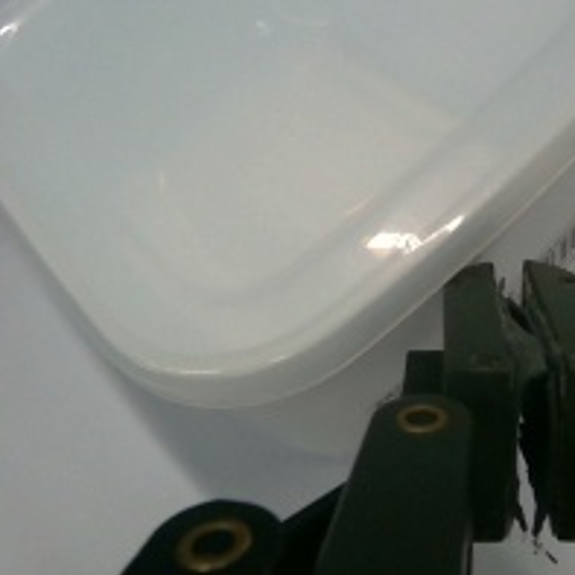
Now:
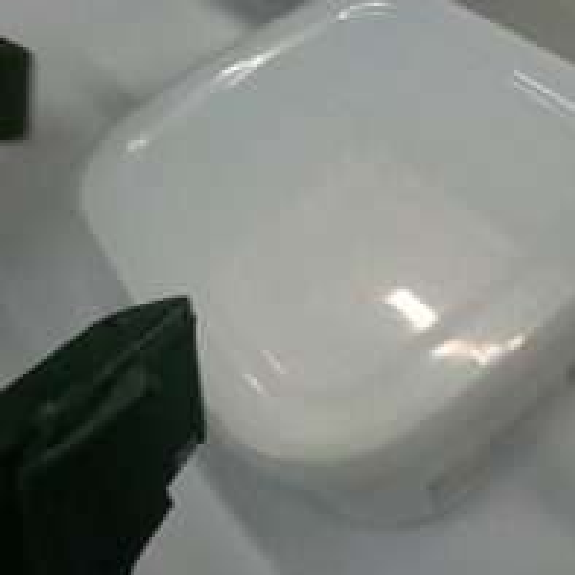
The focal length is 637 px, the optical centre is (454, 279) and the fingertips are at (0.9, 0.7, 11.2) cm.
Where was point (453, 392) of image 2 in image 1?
[389, 277]
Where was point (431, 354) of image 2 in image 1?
[361, 238]
